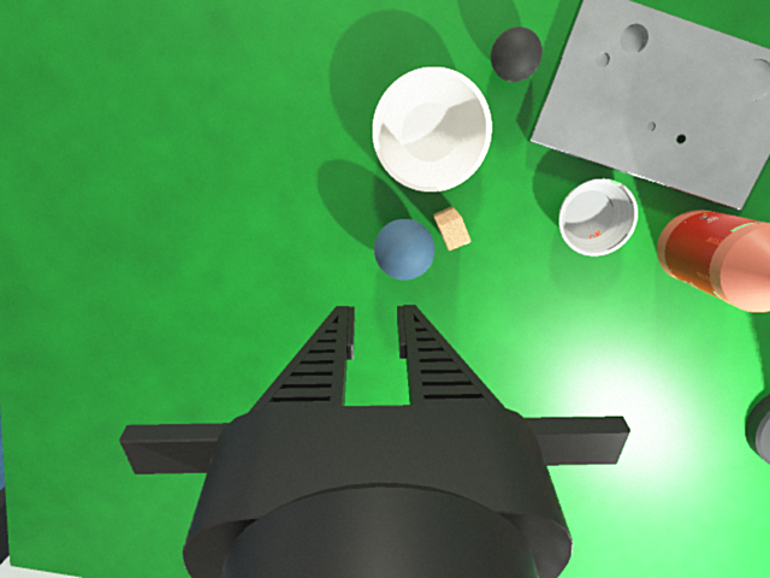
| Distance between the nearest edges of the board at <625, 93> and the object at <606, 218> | 0.5 inches |
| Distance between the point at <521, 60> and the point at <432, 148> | 4.1 inches |
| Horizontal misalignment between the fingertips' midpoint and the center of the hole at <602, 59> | 8.8 inches |
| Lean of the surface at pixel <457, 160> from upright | 47° |
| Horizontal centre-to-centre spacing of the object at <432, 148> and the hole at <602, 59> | 6.2 inches |
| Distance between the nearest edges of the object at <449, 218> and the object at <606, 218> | 3.4 inches |
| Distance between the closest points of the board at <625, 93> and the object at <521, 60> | 0.7 inches |
